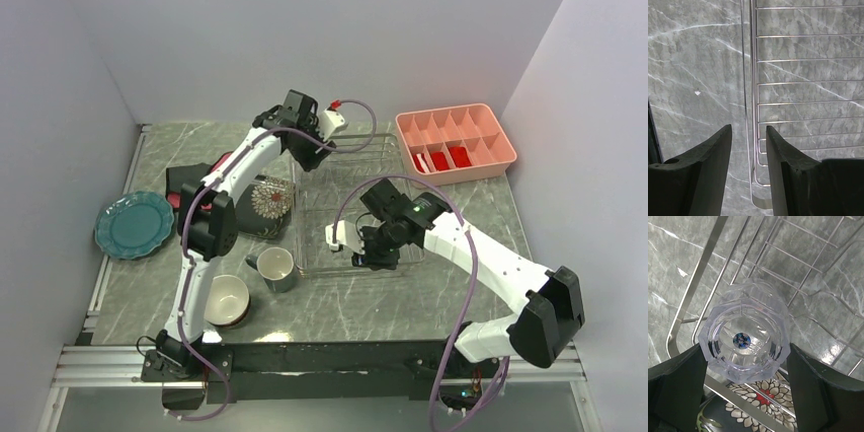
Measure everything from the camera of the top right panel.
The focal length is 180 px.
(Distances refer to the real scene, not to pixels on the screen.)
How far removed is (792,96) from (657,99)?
8.03 inches

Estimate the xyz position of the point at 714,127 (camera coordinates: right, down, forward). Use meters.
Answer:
(-0.068, 0.032, 0.291)

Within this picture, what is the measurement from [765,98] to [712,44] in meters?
0.11

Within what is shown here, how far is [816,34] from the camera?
0.776 ft

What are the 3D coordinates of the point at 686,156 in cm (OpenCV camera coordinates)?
(-3.3, 2.3, 8.2)

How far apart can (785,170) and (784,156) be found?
0.069ft

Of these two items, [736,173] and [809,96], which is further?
[736,173]

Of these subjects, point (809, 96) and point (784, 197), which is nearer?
point (784, 197)

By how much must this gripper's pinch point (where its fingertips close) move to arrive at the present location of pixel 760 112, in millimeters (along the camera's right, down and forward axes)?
(14, -11, 135)

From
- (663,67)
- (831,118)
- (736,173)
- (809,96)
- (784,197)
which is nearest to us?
(784,197)

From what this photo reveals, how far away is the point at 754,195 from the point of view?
375 millimetres

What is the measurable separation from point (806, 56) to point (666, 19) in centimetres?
18.8

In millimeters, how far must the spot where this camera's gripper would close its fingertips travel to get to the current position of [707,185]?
74

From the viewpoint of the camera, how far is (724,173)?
12.1 cm

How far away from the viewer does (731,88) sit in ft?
0.86

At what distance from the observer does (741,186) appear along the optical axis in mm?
359

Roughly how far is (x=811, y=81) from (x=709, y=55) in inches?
5.98

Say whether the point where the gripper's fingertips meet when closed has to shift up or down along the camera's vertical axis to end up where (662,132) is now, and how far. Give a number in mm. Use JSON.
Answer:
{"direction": "down", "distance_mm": 23}

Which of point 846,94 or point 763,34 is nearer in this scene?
point 763,34

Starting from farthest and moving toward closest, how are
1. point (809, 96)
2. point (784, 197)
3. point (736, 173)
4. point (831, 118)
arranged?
point (736, 173)
point (831, 118)
point (809, 96)
point (784, 197)

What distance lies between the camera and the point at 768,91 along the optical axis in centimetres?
26.9

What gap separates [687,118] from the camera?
280 mm

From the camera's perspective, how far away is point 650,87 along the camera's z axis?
252 mm

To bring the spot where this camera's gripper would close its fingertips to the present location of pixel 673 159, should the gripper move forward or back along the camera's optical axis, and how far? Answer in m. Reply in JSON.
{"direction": "back", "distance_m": 0.070}

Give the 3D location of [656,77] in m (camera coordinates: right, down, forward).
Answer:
(-0.140, -0.043, 0.247)

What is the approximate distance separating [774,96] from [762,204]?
10.23 inches

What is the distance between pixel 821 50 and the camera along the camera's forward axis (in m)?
0.25
